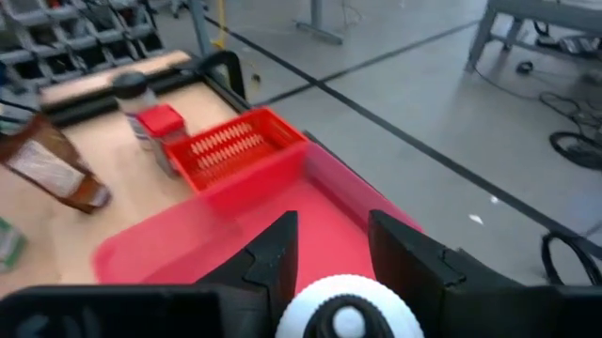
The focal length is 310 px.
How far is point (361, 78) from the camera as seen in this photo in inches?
93.17

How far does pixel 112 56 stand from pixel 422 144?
1962 millimetres

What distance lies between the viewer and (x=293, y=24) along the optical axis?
323.3 centimetres

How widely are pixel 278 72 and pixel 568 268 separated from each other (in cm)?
215.0

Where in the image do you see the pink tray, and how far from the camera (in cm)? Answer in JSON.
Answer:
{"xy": [227, 236], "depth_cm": 35.4}

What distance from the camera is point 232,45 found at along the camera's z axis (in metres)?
2.915

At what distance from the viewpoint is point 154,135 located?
1.220 feet

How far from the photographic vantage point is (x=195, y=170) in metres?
0.424

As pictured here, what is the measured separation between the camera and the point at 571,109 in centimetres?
198.9

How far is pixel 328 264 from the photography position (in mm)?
327

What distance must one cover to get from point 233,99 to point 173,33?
311.3 centimetres

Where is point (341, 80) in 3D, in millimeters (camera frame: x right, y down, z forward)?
(303, -709, 2352)

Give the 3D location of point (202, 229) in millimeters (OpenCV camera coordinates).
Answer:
(-111, 64, 336)

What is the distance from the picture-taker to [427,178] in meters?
1.583

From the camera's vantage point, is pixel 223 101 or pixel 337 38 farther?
pixel 337 38

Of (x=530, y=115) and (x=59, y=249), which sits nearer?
(x=59, y=249)

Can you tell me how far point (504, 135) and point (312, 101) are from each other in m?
1.224
